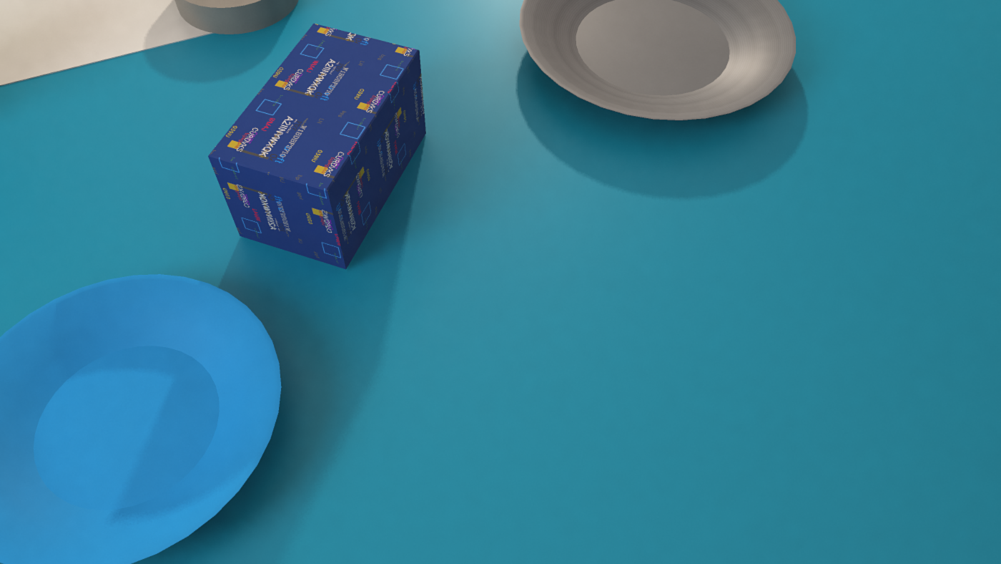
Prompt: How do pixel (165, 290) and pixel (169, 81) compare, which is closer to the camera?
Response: pixel (165, 290)

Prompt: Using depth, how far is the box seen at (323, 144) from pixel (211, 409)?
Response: 158 mm

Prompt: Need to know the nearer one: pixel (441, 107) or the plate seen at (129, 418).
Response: the plate seen at (129, 418)

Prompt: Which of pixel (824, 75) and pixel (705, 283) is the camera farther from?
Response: pixel (824, 75)

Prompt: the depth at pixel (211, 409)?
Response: 431 mm

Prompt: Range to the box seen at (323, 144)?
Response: 451 mm

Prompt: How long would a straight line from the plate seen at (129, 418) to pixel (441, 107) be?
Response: 294 mm

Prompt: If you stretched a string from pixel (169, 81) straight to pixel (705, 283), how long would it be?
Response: 412 mm

